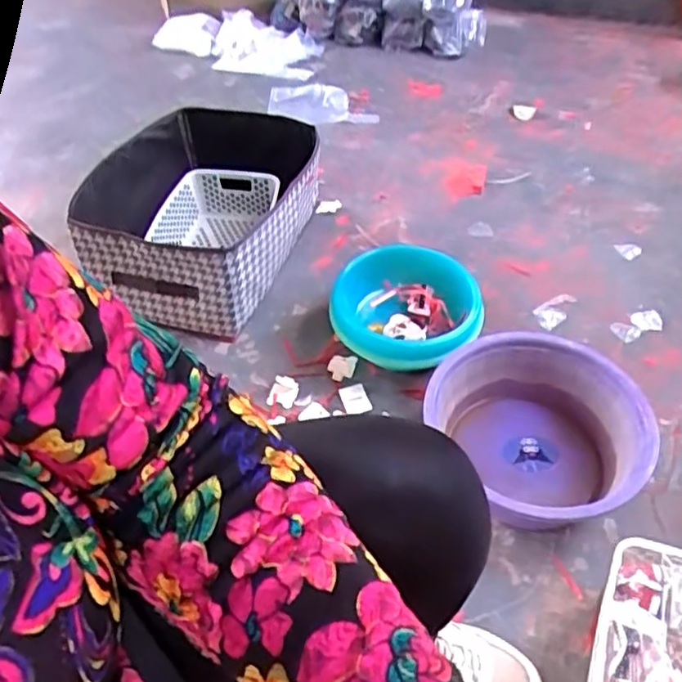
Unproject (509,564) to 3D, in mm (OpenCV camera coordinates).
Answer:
(218, 289, 821)

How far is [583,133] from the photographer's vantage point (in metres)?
1.61

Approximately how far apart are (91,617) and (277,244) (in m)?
0.95

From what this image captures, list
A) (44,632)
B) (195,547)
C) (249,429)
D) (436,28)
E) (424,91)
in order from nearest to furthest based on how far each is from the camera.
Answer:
(44,632) < (195,547) < (249,429) < (424,91) < (436,28)

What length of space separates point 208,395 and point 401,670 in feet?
0.54

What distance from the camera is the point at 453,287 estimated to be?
1074 millimetres

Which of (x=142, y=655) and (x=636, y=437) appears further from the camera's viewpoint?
(x=636, y=437)

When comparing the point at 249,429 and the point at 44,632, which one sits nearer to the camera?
the point at 44,632

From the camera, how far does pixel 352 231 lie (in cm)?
139.1

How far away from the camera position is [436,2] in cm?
232.8

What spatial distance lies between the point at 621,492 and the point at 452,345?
30.6 cm

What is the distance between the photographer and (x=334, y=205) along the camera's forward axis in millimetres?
1427

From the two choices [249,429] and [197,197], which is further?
[197,197]

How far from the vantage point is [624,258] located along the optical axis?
1.25 metres

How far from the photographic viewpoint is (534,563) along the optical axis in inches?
32.32

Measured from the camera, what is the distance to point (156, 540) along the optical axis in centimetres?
30.5

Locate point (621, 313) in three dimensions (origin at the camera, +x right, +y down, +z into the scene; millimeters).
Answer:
(490, -48, 1110)

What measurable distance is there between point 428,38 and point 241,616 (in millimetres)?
2484

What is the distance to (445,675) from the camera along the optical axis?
254 mm

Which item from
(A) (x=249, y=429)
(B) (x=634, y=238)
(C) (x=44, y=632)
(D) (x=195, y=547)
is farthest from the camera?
(B) (x=634, y=238)

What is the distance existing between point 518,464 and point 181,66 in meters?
1.75

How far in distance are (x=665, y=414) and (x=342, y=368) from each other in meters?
0.50

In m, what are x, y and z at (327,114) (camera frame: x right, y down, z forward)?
(-0.039, -0.652, 1.829)
